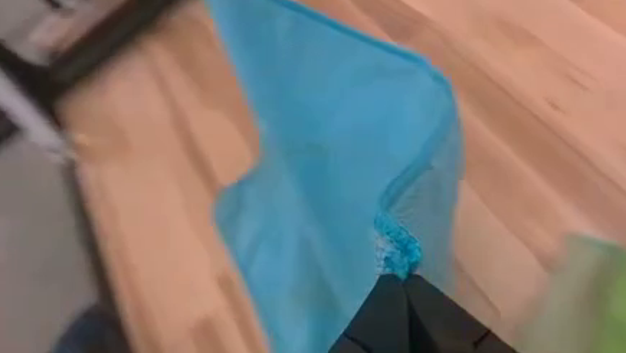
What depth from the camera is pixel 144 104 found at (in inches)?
22.86

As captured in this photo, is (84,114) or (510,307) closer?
(510,307)

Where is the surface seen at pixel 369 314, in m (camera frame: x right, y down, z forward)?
(0.010, 0.024, 0.079)

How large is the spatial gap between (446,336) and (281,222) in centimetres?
34.4

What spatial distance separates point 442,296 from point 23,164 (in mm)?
667

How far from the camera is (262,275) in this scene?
0.395 metres

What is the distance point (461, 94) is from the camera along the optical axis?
405mm

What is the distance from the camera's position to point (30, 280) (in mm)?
529

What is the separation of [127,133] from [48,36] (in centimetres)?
22.9

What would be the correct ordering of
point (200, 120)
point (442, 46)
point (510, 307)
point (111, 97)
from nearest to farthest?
point (510, 307) → point (442, 46) → point (200, 120) → point (111, 97)

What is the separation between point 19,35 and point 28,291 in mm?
352

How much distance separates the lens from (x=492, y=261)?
1.074ft

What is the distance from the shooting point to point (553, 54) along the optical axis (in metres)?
0.385

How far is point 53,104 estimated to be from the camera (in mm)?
650

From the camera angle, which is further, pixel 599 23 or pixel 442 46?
pixel 442 46

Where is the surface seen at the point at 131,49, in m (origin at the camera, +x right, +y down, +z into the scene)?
(-0.236, -0.165, 0.645)

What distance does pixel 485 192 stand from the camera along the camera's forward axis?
355 millimetres

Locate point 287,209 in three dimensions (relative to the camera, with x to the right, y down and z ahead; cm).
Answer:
(-2.2, 2.9, 41.3)

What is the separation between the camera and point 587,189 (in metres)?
0.323

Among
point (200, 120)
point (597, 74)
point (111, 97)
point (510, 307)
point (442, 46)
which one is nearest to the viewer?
point (510, 307)

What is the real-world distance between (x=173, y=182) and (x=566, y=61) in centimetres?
38.9

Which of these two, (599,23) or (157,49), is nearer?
(599,23)

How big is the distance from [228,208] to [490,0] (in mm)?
316
